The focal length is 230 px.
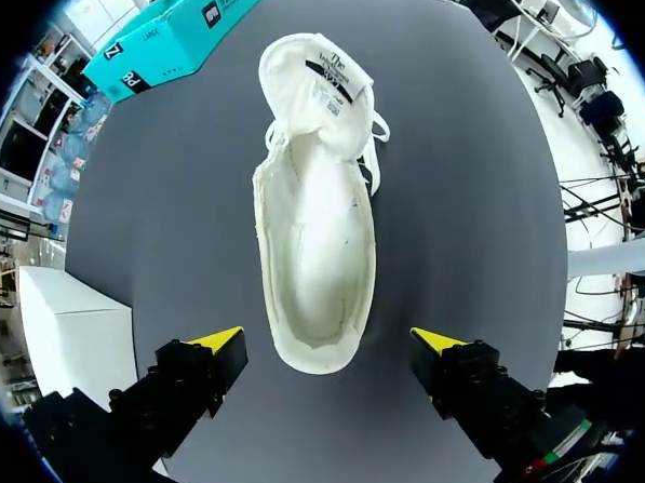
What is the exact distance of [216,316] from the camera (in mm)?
225

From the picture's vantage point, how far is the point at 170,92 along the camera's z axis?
11.14 inches

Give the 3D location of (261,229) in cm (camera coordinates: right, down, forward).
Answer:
(-3.6, -0.7, 13.2)

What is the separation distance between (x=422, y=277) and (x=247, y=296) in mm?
187

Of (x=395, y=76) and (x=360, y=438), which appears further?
(x=395, y=76)

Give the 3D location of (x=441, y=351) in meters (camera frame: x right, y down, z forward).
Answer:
(0.043, 0.040, 0.068)

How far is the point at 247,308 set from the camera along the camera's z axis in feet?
0.740

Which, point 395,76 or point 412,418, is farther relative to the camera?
point 395,76

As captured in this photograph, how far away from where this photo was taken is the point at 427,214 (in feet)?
0.766

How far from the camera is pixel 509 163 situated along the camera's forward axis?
9.47 inches

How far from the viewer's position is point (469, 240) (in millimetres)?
227

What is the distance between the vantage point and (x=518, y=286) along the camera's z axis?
0.706 ft

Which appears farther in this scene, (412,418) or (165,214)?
(165,214)

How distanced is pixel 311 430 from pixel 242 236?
0.243 m

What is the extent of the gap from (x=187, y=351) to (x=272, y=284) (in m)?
0.074

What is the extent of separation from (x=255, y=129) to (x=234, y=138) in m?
0.029

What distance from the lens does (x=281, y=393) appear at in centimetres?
21.0
